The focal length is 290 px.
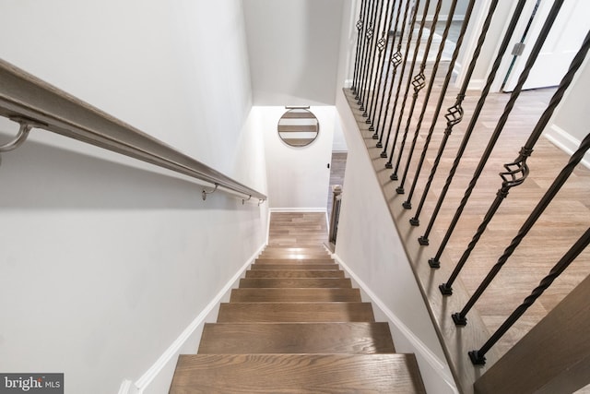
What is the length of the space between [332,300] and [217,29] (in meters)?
2.13

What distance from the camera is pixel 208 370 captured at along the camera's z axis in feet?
3.99

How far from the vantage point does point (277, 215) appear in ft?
21.3

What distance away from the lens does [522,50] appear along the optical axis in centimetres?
240

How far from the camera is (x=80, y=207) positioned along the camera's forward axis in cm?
68

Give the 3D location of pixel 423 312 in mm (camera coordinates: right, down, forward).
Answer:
(501, 449, 1139)

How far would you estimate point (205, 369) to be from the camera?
122 centimetres

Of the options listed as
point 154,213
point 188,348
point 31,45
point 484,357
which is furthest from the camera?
point 188,348

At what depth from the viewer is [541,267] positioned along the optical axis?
117 cm

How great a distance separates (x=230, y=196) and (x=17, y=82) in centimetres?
192

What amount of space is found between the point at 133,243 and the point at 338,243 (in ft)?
9.42

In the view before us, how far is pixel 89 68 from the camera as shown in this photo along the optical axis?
0.69 metres

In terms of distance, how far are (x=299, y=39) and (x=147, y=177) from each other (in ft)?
9.01

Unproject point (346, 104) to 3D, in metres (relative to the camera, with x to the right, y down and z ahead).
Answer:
(0.50, -0.90, 2.86)

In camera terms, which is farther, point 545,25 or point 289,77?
point 289,77

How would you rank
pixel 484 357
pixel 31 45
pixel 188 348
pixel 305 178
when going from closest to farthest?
pixel 31 45
pixel 484 357
pixel 188 348
pixel 305 178

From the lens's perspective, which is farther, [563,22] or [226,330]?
[563,22]

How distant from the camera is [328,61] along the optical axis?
3.32 m

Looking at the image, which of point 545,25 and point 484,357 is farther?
point 484,357

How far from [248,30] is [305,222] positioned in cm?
399

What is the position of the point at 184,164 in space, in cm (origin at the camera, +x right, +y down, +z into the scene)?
(-41, -12, 108)

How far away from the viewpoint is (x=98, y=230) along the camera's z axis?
0.74 metres

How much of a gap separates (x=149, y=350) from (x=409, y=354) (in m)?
1.04
